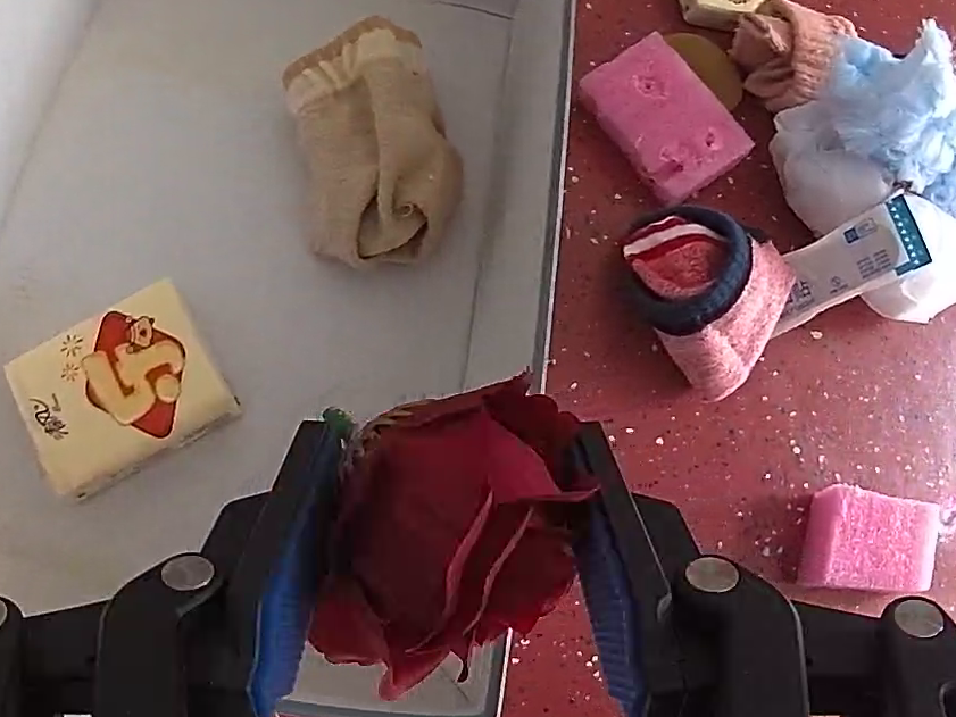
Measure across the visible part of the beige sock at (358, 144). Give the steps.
Real size ≈ 5.5 cm
Endpoints: (300, 155), (444, 129)
Apparent size = √((444 − 300)² + (155 − 129)²) = 146 px
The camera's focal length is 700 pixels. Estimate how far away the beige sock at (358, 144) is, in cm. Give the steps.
Depth = focal length × real size / apparent size = 700 × 5.5 / 146 = 26.4 cm
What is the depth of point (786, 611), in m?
0.066
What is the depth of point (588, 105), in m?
0.313
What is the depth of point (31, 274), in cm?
24.7
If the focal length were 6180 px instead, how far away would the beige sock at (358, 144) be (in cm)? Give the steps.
Depth = focal length × real size / apparent size = 6180 × 5.5 / 146 = 232.8 cm
